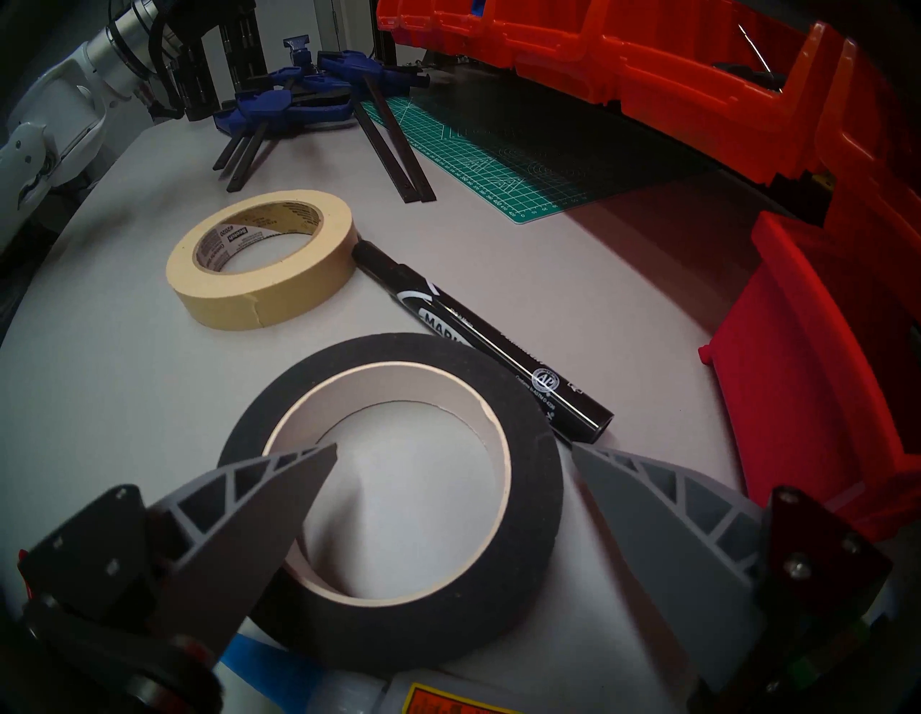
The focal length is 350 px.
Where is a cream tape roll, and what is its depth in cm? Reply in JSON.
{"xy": [267, 296], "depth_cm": 17.0}
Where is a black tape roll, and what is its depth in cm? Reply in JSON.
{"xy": [433, 628], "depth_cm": 7.8}
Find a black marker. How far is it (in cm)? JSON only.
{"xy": [577, 417], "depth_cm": 12.7}
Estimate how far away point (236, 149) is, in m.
0.374
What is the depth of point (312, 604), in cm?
7.8
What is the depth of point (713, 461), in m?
0.129
